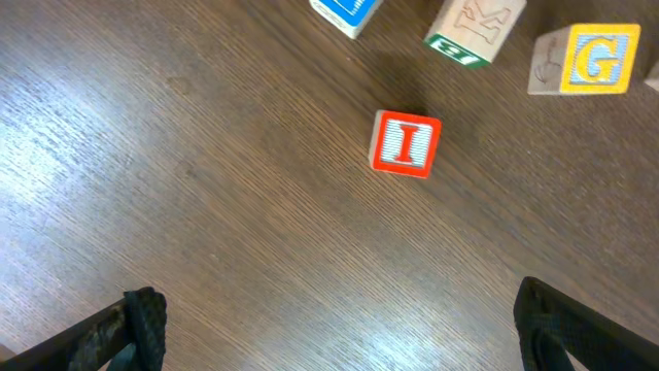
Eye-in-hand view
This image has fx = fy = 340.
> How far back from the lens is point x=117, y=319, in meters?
I'd estimate 0.072 m.
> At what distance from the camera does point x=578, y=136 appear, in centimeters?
Maybe 19.2 cm.
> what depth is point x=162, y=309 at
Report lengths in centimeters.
Point x=162, y=309 sits about 8.9 cm away.
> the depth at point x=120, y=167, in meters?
It's about 0.211 m away.
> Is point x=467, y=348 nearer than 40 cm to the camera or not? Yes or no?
Yes.
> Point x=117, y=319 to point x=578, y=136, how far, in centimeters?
Looks like 23.2 cm.
